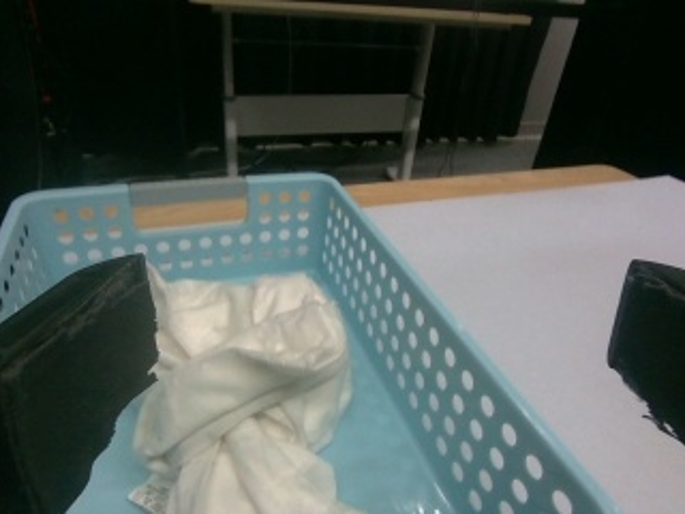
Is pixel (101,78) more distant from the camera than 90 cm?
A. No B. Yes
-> B.
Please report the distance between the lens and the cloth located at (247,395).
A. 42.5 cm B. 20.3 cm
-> B.
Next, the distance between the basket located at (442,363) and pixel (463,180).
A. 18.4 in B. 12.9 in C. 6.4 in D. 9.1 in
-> A.
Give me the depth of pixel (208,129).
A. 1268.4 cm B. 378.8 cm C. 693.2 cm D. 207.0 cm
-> D.
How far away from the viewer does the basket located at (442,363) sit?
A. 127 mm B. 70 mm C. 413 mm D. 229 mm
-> D.
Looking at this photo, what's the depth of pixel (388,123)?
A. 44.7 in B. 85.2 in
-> B.
